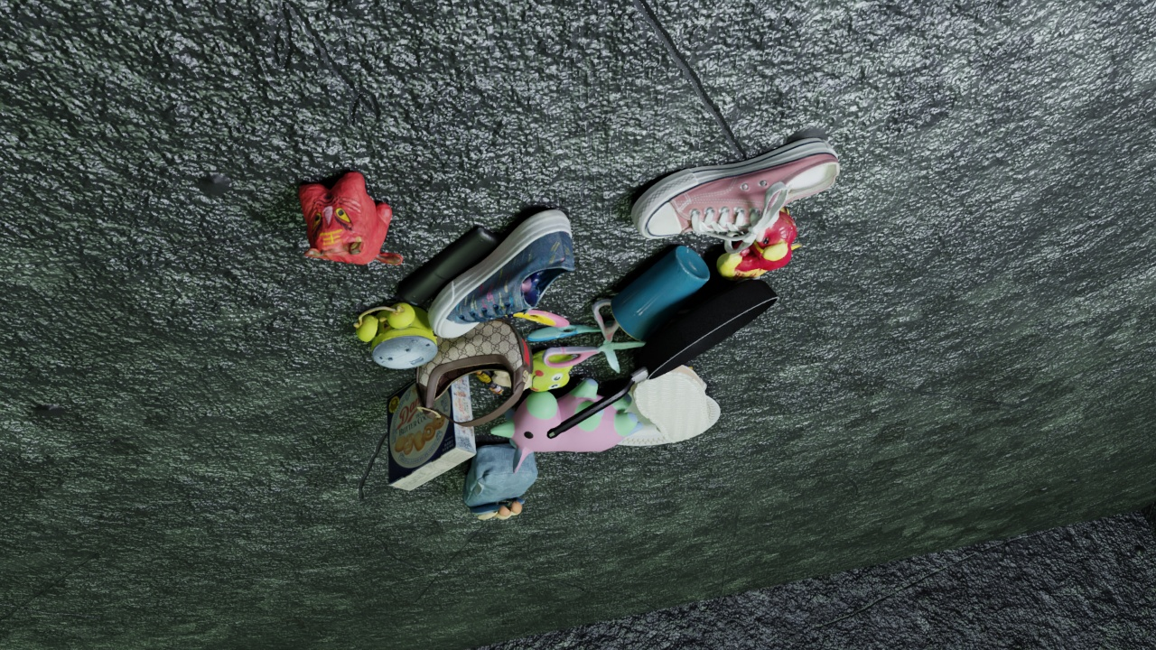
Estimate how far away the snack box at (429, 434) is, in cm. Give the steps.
Opposite edges: (412, 384), (412, 490)
True span across the line of sight ~ 15.1 cm
Span in the image = 490 - 384 = 106 px
Focal length ~ 830 px
Depth = focal length * true span / span in the image = 830 * 15.1 / 106 = 118.2 cm
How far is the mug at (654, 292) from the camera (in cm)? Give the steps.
Opposite edges: (620, 326), (699, 254)
True span across the line of sight ~ 13.9 cm
Span in the image = sqrt((699 - 620)**2 + (326 - 254)**2) = 107 px
Depth = focal length * true span / span in the image = 830 * 13.9 / 107 = 107.8 cm
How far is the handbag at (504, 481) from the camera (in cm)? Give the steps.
Opposite edges: (501, 443), (501, 519)
True span across the line of sight ~ 13.5 cm
Span in the image = 519 - 443 = 76 px
Depth = focal length * true span / span in the image = 830 * 13.5 / 76 = 147.4 cm
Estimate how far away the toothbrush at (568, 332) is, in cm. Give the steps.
Opposite edges: (526, 336), (598, 327)
True span across the line of sight ~ 10.1 cm
Span in the image = sqrt((598 - 526)**2 + (336 - 327)**2) = 73 px
Depth = focal length * true span / span in the image = 830 * 10.1 / 73 = 114.8 cm
